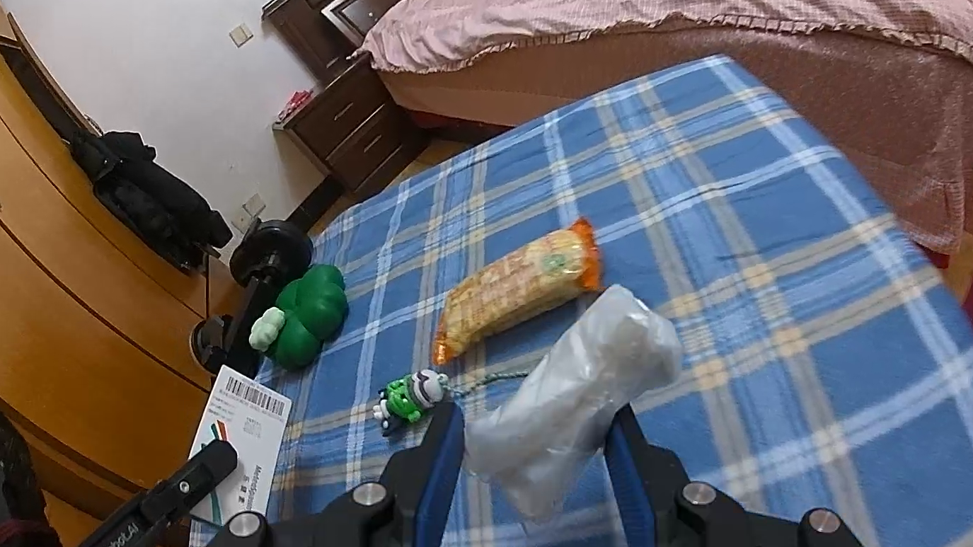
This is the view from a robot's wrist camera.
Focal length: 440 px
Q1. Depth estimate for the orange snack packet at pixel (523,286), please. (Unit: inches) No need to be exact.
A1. 9 in

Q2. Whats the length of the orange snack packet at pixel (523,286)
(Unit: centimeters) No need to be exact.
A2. 10 cm

